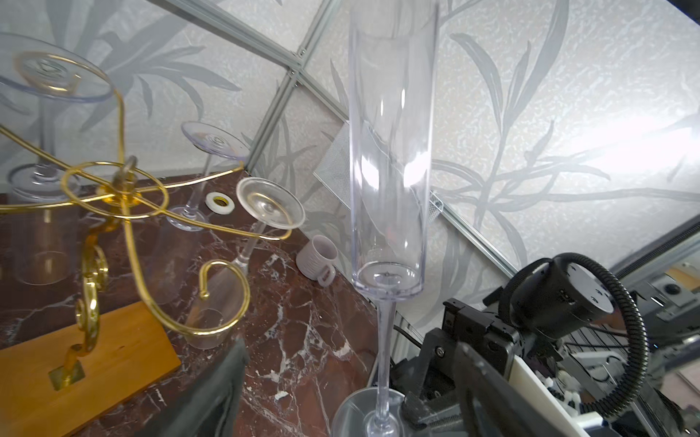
Before I do anything, I need to know how wide the pale mug is. Reply in plain English. Answer: Close to 113 mm.
I'd like to know which is nearer the camera: the pale mug or the stem seen at (382, 410). Reply in plain English. Answer: Closer: the stem
